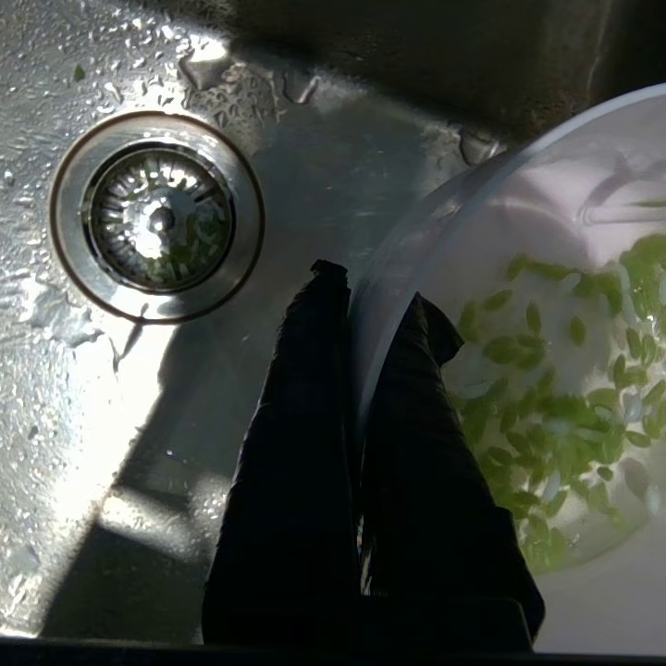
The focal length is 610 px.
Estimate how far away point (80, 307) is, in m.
0.350
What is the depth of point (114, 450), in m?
0.364
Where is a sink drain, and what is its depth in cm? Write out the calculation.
Position in the image: (158, 204)
Endpoints: (51, 217), (262, 217)
Span in pixels = 262 - 51 = 211 px
Physical span ≈ 12.0 cm
Distance from the camera = focal length · physical span / span in pixels = 610 · 12.0 / 211 = 34.7 cm
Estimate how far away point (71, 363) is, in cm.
35.4
